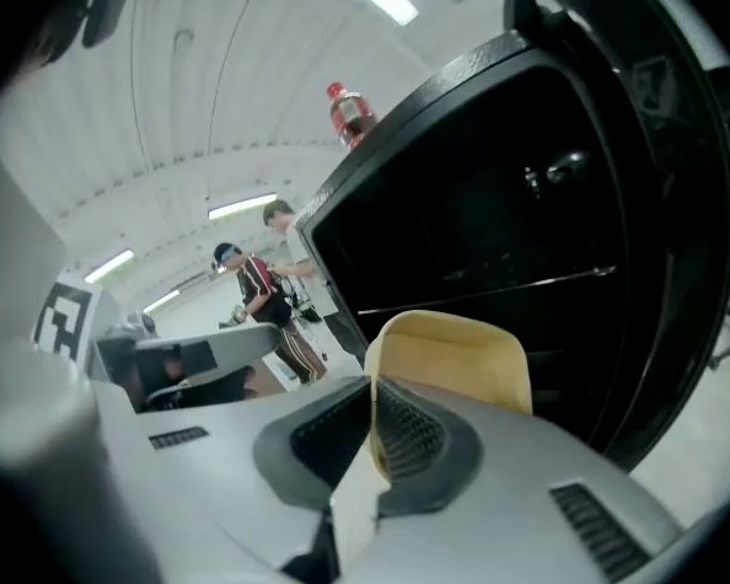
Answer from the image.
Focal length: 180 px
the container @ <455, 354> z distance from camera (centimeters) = 14.5
